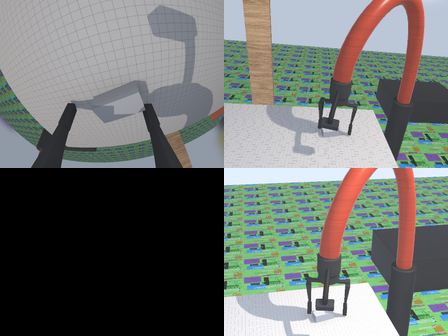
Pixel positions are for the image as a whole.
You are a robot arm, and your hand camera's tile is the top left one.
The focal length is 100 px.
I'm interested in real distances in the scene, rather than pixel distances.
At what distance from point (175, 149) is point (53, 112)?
1.682m

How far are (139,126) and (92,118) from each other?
0.087 metres

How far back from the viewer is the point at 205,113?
0.169m

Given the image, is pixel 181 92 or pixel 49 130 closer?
pixel 181 92

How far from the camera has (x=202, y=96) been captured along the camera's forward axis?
0.131m

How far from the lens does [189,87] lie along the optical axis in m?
0.117

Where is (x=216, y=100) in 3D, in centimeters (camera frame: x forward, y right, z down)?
(14.5, 26.8, 4.3)

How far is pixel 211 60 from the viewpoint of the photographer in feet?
0.299

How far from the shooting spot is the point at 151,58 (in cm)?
9.5

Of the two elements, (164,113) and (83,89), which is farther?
(164,113)

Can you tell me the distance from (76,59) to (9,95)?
2.369m

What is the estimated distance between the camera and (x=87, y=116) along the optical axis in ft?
0.468

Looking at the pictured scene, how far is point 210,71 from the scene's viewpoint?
0.332 ft

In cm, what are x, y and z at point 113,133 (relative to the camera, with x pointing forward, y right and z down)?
(17.4, 0.4, 9.6)

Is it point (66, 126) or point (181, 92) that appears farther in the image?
point (181, 92)

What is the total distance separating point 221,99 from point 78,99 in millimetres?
352

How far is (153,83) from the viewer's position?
0.112 m
